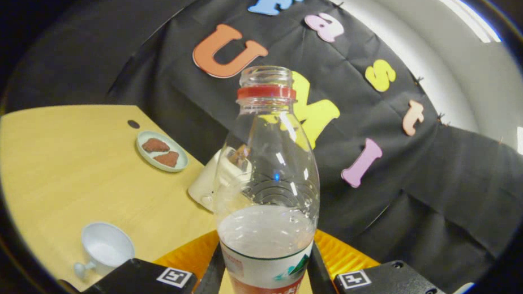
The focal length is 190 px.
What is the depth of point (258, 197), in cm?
8.7
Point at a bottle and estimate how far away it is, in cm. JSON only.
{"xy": [265, 198], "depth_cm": 8.7}
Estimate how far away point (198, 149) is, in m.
0.790
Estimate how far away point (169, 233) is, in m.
0.334
